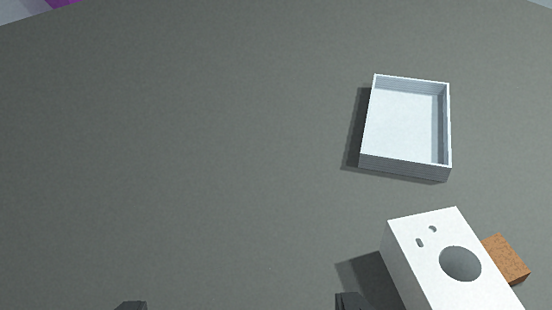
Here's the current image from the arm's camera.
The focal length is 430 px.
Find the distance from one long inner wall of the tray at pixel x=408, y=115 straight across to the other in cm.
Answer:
10.7
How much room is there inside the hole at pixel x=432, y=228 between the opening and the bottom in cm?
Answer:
0.4
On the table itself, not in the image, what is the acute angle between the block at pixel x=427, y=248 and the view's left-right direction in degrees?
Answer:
77
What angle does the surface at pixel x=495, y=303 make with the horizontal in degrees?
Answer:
0
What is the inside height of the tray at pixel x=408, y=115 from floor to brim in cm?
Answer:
2.3
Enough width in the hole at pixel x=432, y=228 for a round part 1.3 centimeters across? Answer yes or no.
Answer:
No
